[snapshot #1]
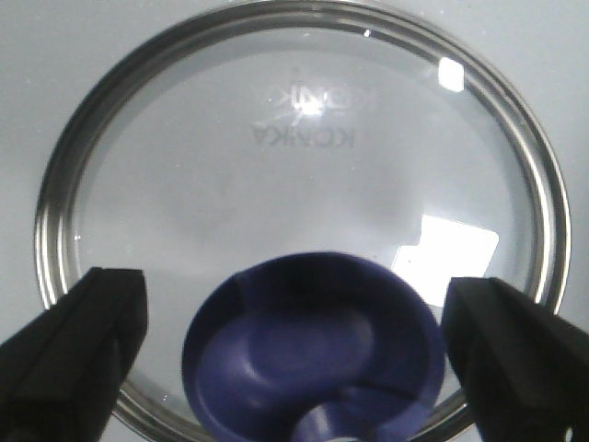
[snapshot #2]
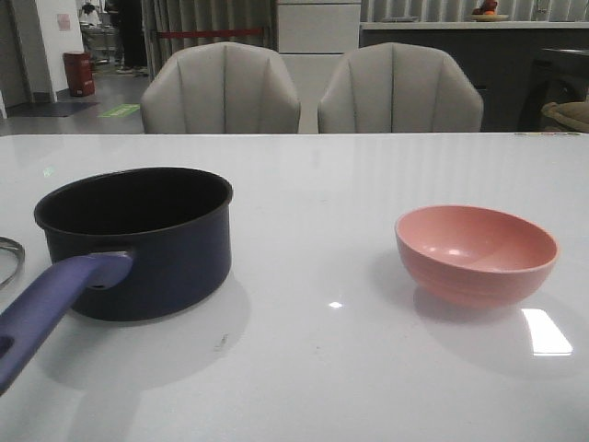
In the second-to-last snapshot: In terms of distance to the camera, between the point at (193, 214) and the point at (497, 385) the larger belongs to the point at (193, 214).
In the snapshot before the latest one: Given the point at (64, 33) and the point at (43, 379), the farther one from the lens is the point at (64, 33).
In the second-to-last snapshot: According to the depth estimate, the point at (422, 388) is 4.3 inches from the camera.
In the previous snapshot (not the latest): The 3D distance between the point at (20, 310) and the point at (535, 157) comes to 7.3 inches.
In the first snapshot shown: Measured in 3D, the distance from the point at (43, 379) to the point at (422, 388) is 3.2 inches.
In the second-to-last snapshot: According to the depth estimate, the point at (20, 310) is 6.5 inches from the camera.
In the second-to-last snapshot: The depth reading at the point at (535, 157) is 5.7 inches.
